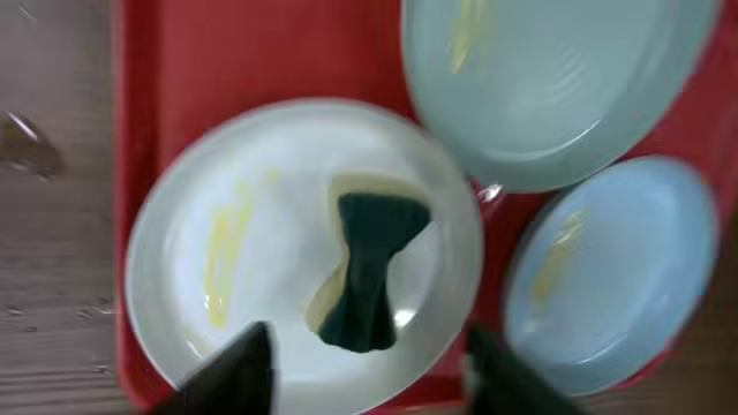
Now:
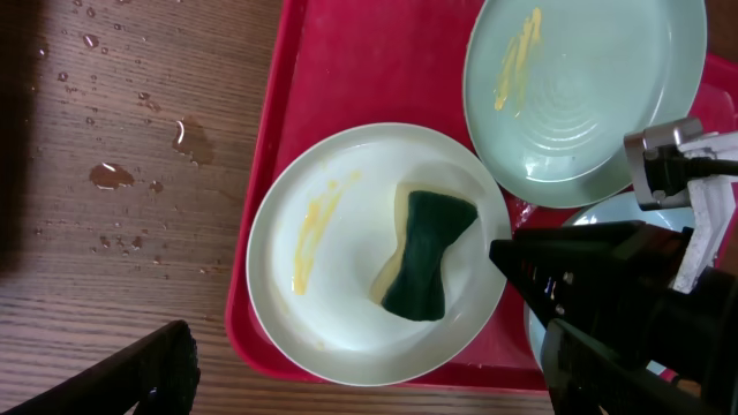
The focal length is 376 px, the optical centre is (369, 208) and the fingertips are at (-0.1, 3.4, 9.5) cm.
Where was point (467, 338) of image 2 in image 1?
[428, 362]
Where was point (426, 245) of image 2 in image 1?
[369, 261]
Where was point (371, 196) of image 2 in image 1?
[296, 197]
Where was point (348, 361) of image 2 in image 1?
[287, 397]
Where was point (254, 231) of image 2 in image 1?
[135, 259]
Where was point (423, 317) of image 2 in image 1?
[370, 347]
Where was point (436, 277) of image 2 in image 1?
[382, 298]
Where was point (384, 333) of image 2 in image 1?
[328, 362]
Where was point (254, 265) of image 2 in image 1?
[147, 302]
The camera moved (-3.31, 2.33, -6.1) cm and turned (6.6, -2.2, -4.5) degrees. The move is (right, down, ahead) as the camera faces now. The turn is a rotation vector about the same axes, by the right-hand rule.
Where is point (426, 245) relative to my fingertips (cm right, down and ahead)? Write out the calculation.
Match in image 1: (369, 261)
Lens distortion: small
Corrected for the turn = (369, 261) rotated by (-6.6, 2.2, 4.5) degrees = (378, 307)
Shift in y = 307 - 245 = 62 px
Pixels from centre = 307 - 208 = 99 px
Depth = (focal length * move down - pixels from centre * move ahead) / shift = (376 * 2.33 - 99 * (-6.1)) / 62 = (876.08 - (-603.9)) / 62 = 1479.98 / 62 = 23.9 cm
Right of the camera = (x - centre x) * depth / focal length = (426 - 369) * 23.9 / 376 = 3.6 cm
Down from the camera = (y - centre y) * depth / focal length = (245 - 208) * 23.9 / 376 = 2.4 cm
Offset = (right, down, depth) - fingertips = (3.6, 2.4, 23.9) - (-0.1, 3.4, 9.5) = (3.7, -1.0, 14.4) cm
Between the fingers? no
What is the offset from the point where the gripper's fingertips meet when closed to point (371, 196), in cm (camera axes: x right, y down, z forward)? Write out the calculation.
Match in image 1: (296, 197)
Lens distortion: small
Corrected for the turn = (296, 197) rotated by (-6.6, 2.2, 4.5) degrees = (310, 235)
Shift in x = 310 - 371 = -61 px
Pixels from centre = 310 - 369 = -59 px
Depth = (focal length * move right - pixels from centre * move ahead) / shift = (376 * (-3.31) - (-59) * (-6.1)) / (-61) = (-1244.56 - 359.9) / (-61) = -1604.46 / (-61) = 26.3 cm
Right of the camera = (x - centre x) * depth / focal length = (371 - 369) * 26.3 / 376 = 0.1 cm
Down from the camera = (y - centre y) * depth / focal length = (196 - 208) * 26.3 / 376 = -0.8 cm
Offset = (right, down, depth) - fingertips = (0.1, -0.8, 26.3) - (-0.1, 3.4, 9.5) = (0.2, -4.2, 16.8) cm
Between the fingers? no
